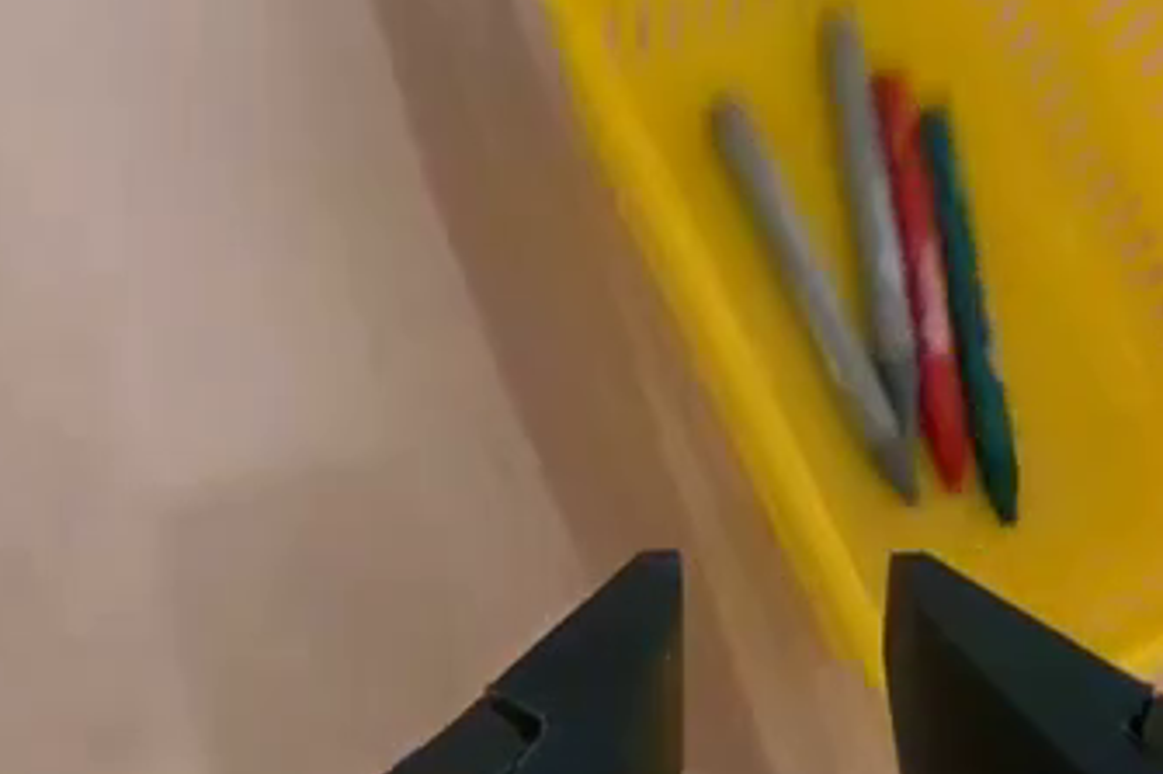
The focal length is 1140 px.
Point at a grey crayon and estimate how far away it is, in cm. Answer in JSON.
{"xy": [755, 171], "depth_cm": 22.2}
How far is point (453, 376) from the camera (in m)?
0.21
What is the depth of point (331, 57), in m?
0.22
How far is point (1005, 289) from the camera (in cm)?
23.3
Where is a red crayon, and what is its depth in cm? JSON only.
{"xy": [893, 98], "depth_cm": 23.3}
